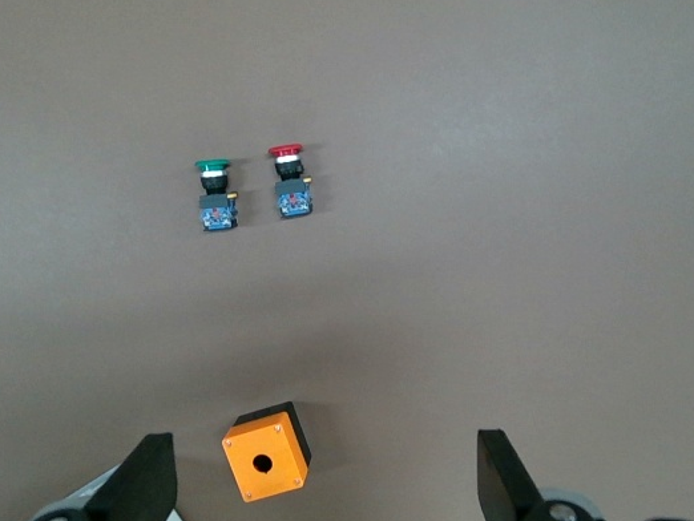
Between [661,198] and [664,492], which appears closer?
[661,198]

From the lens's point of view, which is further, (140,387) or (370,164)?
(140,387)

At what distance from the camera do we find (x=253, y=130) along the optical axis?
58.7 centimetres

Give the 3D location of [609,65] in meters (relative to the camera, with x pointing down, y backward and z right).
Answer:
(-0.211, -0.542, 0.284)

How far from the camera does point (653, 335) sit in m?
0.577

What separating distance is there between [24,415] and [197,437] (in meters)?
0.225

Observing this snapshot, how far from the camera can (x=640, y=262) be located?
567 millimetres

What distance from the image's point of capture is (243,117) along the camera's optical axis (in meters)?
0.586

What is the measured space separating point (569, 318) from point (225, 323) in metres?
0.402

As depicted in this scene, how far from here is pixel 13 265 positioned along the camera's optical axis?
2.078 ft

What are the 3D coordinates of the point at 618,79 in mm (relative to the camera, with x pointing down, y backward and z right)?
(-197, -543, 295)

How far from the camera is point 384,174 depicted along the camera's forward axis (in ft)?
1.904

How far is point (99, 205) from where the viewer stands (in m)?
0.614

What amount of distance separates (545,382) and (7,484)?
691mm

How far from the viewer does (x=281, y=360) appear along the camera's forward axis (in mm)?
620

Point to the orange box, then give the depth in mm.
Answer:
(266,455), 575 mm

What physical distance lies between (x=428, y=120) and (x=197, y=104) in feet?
0.865
